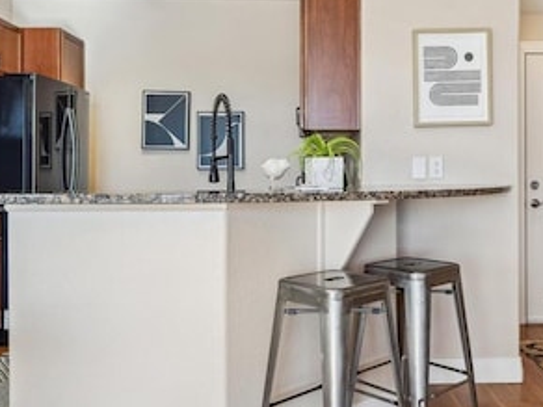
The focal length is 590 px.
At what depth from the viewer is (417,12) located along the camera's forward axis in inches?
118

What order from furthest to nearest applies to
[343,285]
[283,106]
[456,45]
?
[283,106] > [456,45] > [343,285]

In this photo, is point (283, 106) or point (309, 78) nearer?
point (309, 78)

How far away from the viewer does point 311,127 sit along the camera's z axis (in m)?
3.17

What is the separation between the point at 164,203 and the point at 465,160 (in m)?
1.77

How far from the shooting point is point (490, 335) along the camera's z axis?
10.0 feet

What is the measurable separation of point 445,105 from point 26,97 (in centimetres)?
262

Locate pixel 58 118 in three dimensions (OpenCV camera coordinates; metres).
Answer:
(-1.45, -0.60, 4.20)

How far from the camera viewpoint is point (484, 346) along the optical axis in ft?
10.0

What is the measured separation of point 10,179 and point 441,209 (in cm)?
270

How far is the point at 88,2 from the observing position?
4.95 metres

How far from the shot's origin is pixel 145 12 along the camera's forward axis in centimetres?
495

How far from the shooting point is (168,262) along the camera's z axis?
2022 mm

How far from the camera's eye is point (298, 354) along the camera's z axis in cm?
223

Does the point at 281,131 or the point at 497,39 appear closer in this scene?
the point at 497,39

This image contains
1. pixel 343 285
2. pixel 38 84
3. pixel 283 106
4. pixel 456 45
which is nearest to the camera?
pixel 343 285

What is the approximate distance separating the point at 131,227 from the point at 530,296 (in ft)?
10.7

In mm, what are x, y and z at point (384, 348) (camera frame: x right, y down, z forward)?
(507, 643, 2600)

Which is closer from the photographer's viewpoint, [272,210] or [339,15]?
[272,210]

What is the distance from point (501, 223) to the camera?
301cm

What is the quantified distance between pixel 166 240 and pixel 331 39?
162cm

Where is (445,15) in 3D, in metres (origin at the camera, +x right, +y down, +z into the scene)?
(0.92, -0.99, 2.99)

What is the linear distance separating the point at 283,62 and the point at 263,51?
0.64 feet
